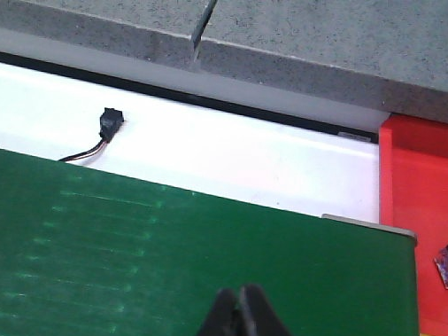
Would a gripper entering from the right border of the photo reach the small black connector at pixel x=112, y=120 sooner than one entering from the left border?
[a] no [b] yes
[a]
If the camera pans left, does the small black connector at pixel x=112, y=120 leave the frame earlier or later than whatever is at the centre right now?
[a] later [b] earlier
[a]
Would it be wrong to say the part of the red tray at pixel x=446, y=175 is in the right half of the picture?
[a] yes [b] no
[b]
